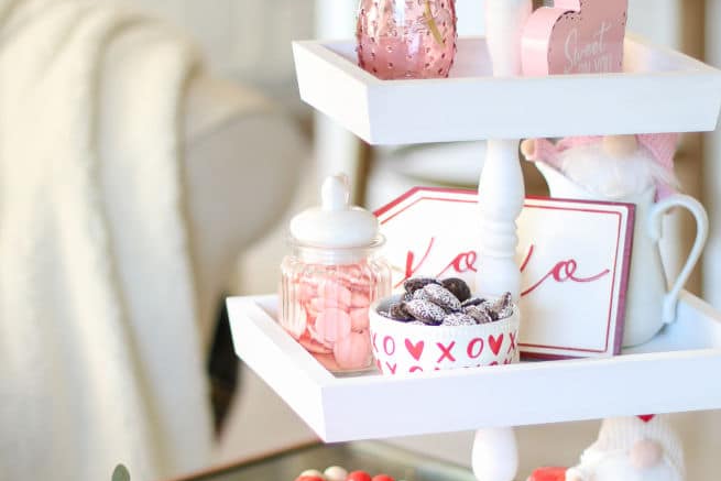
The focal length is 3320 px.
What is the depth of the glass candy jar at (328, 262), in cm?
230.2
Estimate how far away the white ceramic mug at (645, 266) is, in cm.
234.8
